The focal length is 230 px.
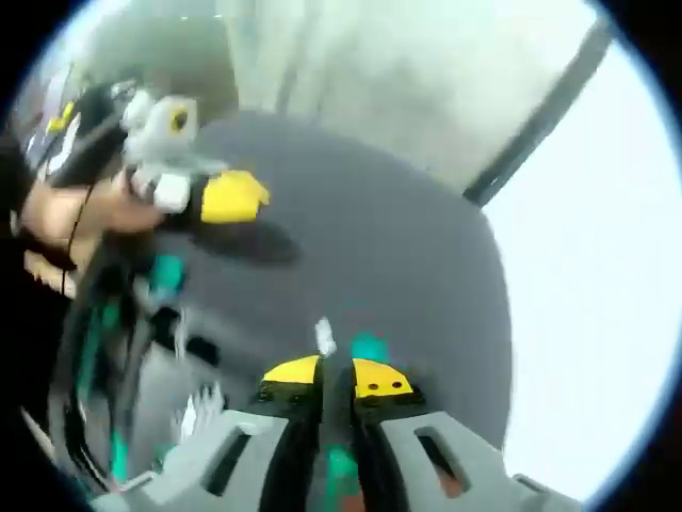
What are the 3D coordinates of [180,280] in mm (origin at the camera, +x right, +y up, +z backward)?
(-169, -26, -198)

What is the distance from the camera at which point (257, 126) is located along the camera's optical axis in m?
0.41

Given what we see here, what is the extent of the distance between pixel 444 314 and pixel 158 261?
14.62 inches

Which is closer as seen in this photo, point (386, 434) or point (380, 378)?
point (386, 434)

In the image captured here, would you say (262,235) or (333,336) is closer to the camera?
(333,336)

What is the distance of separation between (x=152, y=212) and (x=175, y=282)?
10.1 cm

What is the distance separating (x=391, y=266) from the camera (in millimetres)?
303

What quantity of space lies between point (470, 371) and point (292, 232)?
0.31 meters

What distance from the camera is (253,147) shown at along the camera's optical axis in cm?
36.0

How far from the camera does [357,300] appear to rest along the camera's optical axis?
0.26 meters

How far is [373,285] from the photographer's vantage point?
0.28 meters

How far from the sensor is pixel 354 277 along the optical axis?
0.899ft

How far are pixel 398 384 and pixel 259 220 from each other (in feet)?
0.83

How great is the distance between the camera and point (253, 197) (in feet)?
0.56

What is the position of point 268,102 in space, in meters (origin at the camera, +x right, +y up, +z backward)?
(-0.204, 0.441, -0.518)

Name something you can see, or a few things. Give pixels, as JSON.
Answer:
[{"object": "open toolbox", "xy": [128, 363]}]

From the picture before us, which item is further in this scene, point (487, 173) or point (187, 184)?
point (487, 173)

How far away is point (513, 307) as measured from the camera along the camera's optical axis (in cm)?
34.6
